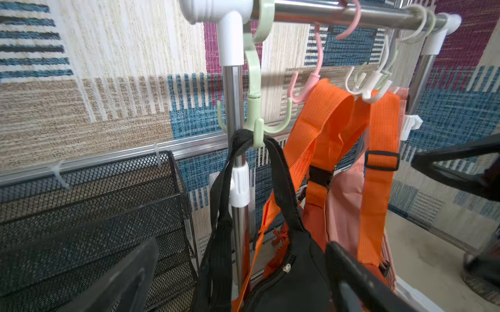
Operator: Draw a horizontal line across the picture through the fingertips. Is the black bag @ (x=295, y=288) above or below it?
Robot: below
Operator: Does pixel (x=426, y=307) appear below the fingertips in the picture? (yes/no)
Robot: yes
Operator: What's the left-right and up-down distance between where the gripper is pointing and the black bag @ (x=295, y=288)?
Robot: 0.075 meters right; 0.179 meters down
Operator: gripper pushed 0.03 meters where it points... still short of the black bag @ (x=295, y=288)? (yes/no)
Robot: yes
